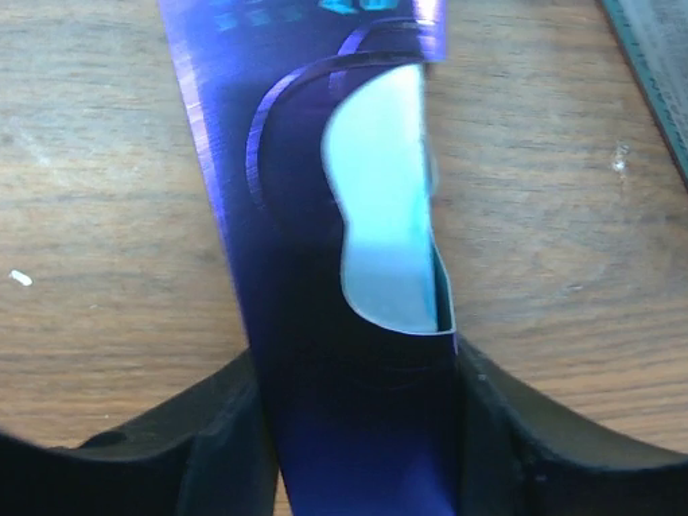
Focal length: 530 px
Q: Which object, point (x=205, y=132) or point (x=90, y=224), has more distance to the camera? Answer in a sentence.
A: The more distant is point (x=90, y=224).
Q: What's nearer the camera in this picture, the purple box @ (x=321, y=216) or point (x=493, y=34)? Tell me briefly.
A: Going with the purple box @ (x=321, y=216).
